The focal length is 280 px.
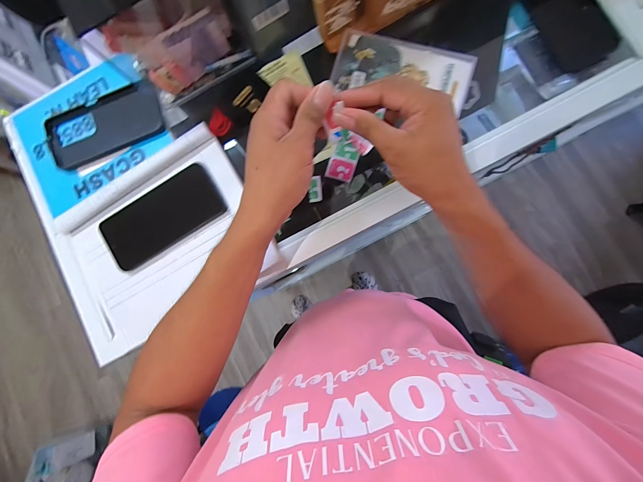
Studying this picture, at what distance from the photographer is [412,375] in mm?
212

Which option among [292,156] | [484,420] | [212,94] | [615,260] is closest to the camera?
[484,420]

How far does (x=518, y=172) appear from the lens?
1314 millimetres

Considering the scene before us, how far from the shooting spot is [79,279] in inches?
15.50

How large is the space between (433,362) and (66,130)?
0.570 meters

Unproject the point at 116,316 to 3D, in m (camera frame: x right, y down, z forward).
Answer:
(-0.281, 0.103, 0.377)

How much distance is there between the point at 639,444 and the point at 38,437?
86.76 inches

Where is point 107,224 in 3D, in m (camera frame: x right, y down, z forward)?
(-0.298, -0.023, 0.384)

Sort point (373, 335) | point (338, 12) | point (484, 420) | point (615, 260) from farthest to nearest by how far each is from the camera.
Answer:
point (615, 260) > point (338, 12) > point (373, 335) > point (484, 420)

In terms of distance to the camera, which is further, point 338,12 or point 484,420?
point 338,12

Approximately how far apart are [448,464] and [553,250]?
5.327ft

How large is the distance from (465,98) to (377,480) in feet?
1.308

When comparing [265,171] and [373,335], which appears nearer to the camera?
[265,171]

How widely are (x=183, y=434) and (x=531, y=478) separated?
0.265 meters

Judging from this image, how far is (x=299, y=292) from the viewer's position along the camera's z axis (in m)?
1.432

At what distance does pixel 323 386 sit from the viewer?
230 mm

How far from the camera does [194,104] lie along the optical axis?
1.320 ft

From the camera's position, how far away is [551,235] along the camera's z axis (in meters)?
1.339

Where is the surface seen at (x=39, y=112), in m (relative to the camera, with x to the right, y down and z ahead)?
(-0.418, -0.191, 0.409)

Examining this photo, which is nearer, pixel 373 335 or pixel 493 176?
pixel 373 335

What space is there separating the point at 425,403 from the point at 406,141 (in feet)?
0.665

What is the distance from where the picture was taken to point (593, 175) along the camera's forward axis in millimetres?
1240

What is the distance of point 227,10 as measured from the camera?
1.057 feet
